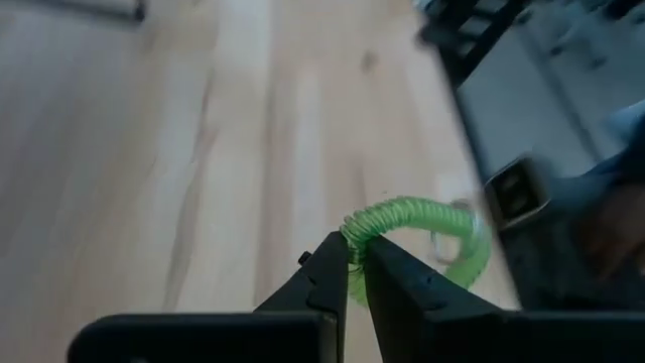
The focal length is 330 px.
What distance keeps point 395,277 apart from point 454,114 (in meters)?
0.308

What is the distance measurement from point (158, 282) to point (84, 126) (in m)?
0.124

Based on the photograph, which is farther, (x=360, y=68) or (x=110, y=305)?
(x=360, y=68)

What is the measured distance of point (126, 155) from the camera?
0.718ft

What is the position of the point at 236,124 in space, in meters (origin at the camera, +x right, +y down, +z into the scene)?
(-0.070, -0.048, 0.258)

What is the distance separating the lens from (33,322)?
0.158 metres

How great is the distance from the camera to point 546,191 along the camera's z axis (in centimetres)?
24.2

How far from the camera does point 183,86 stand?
261 mm

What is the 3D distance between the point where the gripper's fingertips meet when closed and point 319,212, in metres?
0.127

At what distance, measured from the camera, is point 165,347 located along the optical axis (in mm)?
35

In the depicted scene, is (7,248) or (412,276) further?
(7,248)

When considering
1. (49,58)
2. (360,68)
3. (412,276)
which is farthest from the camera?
(360,68)

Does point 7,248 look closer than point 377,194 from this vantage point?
Yes

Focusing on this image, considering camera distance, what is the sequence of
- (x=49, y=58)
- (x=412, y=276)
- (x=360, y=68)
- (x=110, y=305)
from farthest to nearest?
(x=360, y=68) → (x=49, y=58) → (x=110, y=305) → (x=412, y=276)

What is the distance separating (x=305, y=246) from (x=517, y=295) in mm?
170

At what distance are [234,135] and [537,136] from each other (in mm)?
2036

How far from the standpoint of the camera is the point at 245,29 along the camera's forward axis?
12.47 inches

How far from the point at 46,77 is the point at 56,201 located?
104 mm

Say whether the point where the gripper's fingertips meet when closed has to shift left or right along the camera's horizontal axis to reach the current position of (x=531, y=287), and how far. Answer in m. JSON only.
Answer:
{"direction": "right", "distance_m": 0.144}

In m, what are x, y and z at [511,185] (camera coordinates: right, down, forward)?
(0.151, 0.000, 0.264)

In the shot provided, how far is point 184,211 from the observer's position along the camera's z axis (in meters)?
0.211

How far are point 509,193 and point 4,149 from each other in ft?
1.158

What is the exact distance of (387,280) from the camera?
3.02 inches

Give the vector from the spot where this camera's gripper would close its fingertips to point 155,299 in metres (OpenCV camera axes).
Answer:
(-0.104, 0.044, 0.069)

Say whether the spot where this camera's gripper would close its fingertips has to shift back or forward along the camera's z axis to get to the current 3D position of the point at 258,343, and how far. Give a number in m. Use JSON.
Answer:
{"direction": "back", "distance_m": 0.075}

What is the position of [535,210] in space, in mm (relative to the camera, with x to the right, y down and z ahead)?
(156, 19, 240)

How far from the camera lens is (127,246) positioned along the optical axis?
0.189 meters
